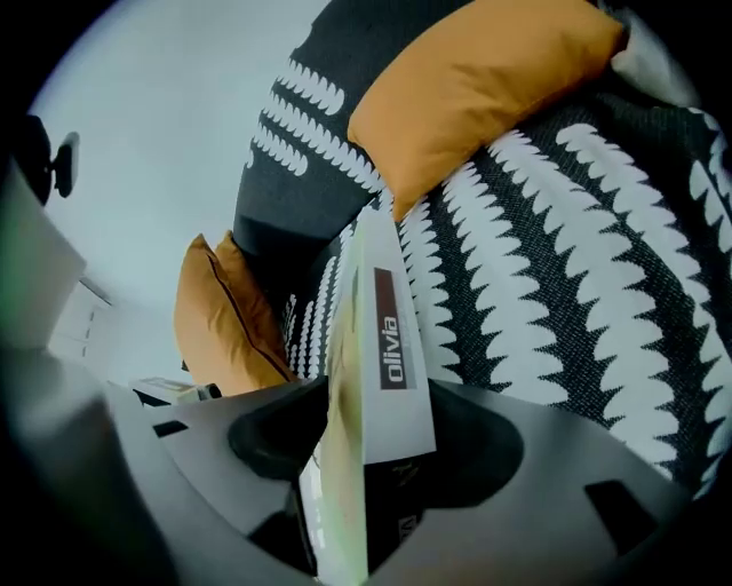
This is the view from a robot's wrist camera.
Prompt: Please tell me the depth of the spot at (301, 175) as seen from the camera. Answer in cm.
Response: The range from the camera to the spot at (301, 175) is 29.7 centimetres.

Prompt: Please tell me the depth of the spot at (288, 205) as seen from the camera. Answer in cm.
Response: The range from the camera to the spot at (288, 205) is 35.8 centimetres.

Prompt: Please tell me the depth of the spot at (466, 297) as seen from the camera. Answer in cm.
Response: The range from the camera to the spot at (466, 297) is 12.6 centimetres.

Prompt: Please tell me the depth of the spot at (296, 214) as seen from the camera. Answer in cm.
Response: The range from the camera to the spot at (296, 214) is 37.8 centimetres.

Prompt: Please tell me the depth of the spot at (479, 357) as seen from the camera. Answer in cm.
Response: The range from the camera to the spot at (479, 357) is 10.6 centimetres.

